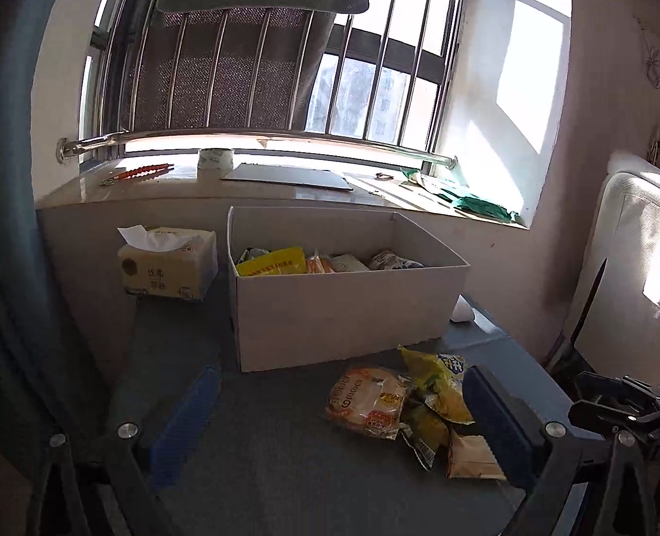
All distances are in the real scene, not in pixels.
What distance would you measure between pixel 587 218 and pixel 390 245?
0.832 metres

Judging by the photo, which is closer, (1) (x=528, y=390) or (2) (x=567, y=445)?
(2) (x=567, y=445)

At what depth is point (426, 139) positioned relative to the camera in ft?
3.390

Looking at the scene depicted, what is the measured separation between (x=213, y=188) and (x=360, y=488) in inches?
20.17

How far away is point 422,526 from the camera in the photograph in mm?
165

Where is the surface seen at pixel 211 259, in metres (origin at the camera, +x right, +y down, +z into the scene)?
(-0.181, -0.015, 0.425)

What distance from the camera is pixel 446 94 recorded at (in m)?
0.958

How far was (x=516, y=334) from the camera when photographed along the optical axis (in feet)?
3.035

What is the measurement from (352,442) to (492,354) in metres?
0.263

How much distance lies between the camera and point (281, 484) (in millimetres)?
193

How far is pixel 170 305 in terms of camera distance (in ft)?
1.230

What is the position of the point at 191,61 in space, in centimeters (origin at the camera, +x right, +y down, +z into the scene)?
(-42.0, -62.0, 65.2)

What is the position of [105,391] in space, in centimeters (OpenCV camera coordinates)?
(-59.4, 31.2, 55.5)

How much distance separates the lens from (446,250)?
0.397 metres

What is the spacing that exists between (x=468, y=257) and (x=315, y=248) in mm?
407

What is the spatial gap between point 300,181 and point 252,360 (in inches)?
16.78

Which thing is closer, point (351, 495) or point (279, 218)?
point (351, 495)

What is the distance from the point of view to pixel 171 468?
0.062 m

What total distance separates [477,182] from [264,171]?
2.279ft

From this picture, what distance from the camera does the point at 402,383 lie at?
276mm

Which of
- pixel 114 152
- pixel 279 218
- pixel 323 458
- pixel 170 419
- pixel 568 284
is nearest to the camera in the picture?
pixel 170 419

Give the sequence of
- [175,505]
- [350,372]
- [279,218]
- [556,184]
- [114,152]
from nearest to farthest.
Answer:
[175,505], [350,372], [279,218], [556,184], [114,152]

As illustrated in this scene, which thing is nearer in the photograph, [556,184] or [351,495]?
[351,495]
